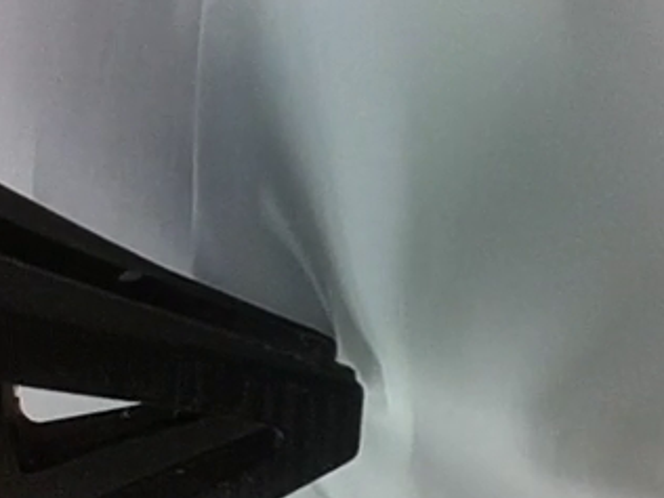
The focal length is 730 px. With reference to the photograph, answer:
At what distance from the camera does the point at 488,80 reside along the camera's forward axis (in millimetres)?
108

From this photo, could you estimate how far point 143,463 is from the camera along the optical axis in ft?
0.37

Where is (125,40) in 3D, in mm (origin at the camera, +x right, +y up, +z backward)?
(-49, 48, -159)

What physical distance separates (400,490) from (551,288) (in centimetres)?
4.9

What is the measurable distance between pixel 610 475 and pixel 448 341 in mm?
34

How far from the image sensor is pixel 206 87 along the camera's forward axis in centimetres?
14.5

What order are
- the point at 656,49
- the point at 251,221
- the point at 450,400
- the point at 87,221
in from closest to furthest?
the point at 656,49 → the point at 450,400 → the point at 251,221 → the point at 87,221

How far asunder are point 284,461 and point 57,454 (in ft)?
0.12

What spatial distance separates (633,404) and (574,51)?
0.176 feet

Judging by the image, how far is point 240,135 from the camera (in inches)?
5.52

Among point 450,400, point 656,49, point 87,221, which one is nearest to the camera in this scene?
point 656,49

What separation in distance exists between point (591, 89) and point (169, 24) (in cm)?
9.3

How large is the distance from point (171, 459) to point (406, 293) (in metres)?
0.05

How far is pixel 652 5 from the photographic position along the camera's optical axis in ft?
0.30

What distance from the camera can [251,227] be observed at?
0.14m

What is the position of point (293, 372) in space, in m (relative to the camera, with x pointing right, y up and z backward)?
(-0.006, -0.019, -0.110)

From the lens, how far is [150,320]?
3.86 inches

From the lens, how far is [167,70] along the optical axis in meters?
0.15

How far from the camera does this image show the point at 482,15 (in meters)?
0.11

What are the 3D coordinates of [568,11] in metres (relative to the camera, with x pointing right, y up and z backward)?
(0.035, 0.035, -0.099)

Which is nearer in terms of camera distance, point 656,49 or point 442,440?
point 656,49

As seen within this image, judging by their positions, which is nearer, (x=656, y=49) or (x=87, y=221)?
(x=656, y=49)

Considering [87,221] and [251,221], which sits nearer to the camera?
[251,221]
